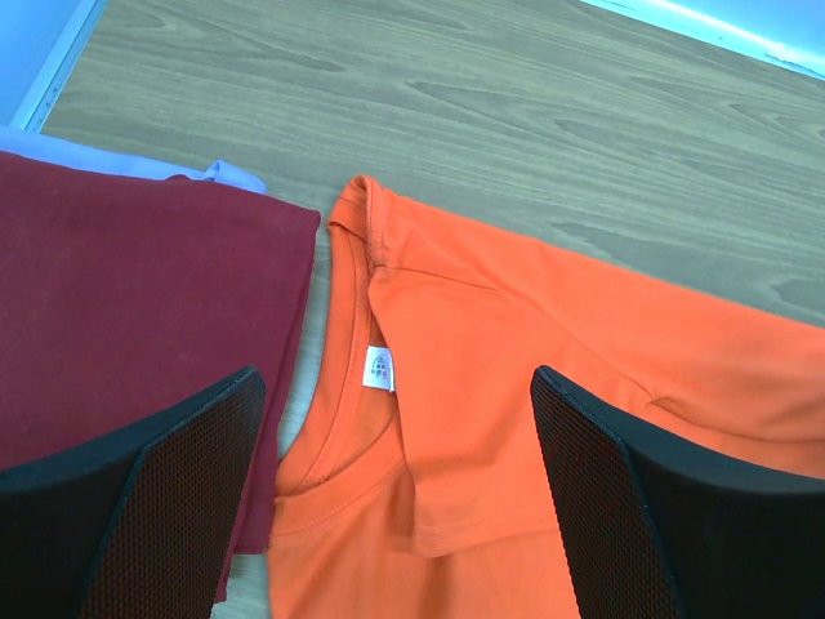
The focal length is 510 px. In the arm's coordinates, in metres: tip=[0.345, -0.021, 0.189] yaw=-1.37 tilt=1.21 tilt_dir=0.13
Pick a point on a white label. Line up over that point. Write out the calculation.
White label: at (379, 374)
Where the gripper would land: (356, 436)
Offset right in the picture ≈ 0.013 m
Offset up in the picture ≈ 0.038 m
Picture right, in the arm's axes = (cos(yaw), sin(yaw)) = (cos(-1.37), sin(-1.37)) = (0.199, -0.980)
Picture up, in the arm's axes = (-sin(yaw), cos(yaw)) = (0.980, 0.199)
Move = offset right * picture right + offset up * picture up = 0.013 * (0.199, -0.980) + 0.038 * (0.980, 0.199) = (0.040, -0.005) m
Goal = tip + move = (0.345, -0.021) + (0.040, -0.005) = (0.385, -0.026) m
Length of the move = sqrt(0.040^2 + (-0.005)^2) = 0.040 m
Lined up before the move (within 0.02 m)? 0.040 >= 0.02, so no
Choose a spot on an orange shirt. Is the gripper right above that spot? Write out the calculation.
Orange shirt: at (414, 503)
Where the gripper would land: (356, 436)
Offset right in the picture ≈ 0.032 m
Offset up in the picture ≈ -0.038 m
Picture right, in the arm's axes = (cos(yaw), sin(yaw)) = (cos(-1.37), sin(-1.37)) = (0.199, -0.980)
Picture up, in the arm's axes = (-sin(yaw), cos(yaw)) = (0.980, 0.199)
Move = offset right * picture right + offset up * picture up = 0.032 * (0.199, -0.980) + (-0.038) * (0.980, 0.199) = (-0.031, -0.039) m
Goal = tip + move = (0.345, -0.021) + (-0.031, -0.039) = (0.314, -0.060) m
Length of the move = sqrt((-0.031)^2 + (-0.039)^2) = 0.050 m
Lined up (within 0.02 m)? 0.050 >= 0.02, so no
